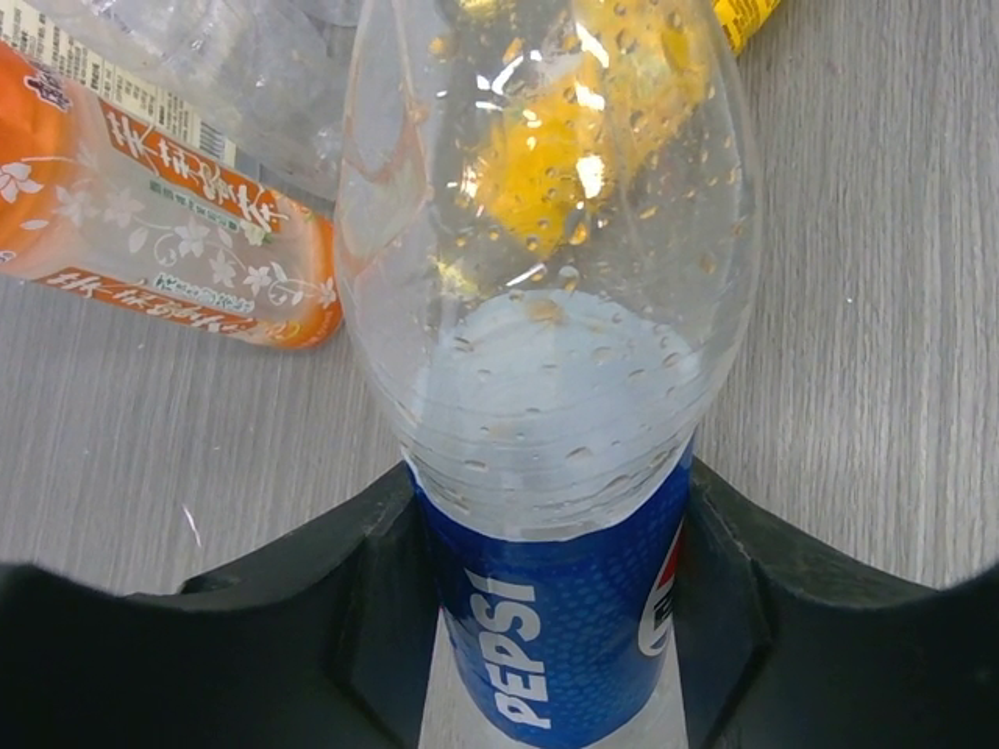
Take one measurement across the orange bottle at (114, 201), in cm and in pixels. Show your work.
Real size ≈ 6.5 cm
Endpoints: (86, 297), (138, 120)
Size in pixels = √((138 - 86)² + (297 - 120)²) = 184 px
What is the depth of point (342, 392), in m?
0.335
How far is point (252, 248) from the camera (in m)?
0.279
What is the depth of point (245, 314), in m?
0.283
